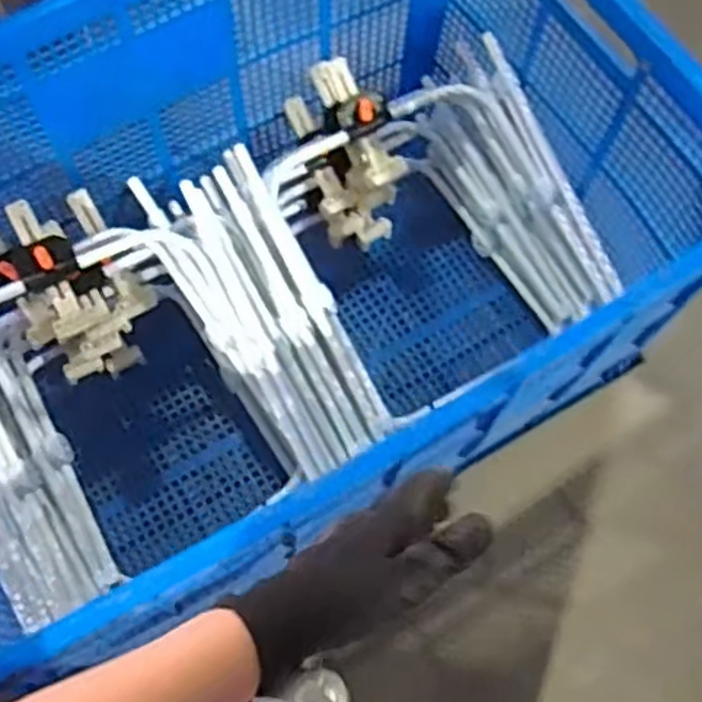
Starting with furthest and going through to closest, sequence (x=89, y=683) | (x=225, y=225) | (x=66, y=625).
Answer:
(x=225, y=225)
(x=66, y=625)
(x=89, y=683)

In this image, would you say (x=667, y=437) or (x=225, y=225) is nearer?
(x=225, y=225)

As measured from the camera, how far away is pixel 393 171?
4.479 feet

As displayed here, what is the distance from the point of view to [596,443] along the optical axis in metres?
1.555

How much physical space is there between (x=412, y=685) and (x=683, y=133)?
0.924 metres

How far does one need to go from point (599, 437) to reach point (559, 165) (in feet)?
1.733

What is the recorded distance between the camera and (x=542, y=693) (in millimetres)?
1360

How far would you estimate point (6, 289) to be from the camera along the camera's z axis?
1123mm

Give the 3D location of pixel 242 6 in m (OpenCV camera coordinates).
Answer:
(-0.161, -0.502, 1.200)

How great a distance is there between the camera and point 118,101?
123.0cm

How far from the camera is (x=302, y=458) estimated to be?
1.171 m

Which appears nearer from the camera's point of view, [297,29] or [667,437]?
[297,29]

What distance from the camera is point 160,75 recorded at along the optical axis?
1236 millimetres

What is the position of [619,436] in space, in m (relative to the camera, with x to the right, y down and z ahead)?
(0.496, 0.160, 1.552)

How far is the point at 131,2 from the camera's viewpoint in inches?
42.77

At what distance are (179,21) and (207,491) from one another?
74.3 centimetres

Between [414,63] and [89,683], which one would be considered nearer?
[89,683]

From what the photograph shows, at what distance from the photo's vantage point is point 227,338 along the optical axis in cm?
120.7

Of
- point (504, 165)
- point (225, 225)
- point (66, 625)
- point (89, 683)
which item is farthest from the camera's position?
point (504, 165)

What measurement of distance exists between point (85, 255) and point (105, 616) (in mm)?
613

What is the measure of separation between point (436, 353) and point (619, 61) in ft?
1.912

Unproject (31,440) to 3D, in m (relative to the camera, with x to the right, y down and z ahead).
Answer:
(-0.487, 0.136, 1.208)

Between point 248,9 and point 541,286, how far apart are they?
26.02 inches
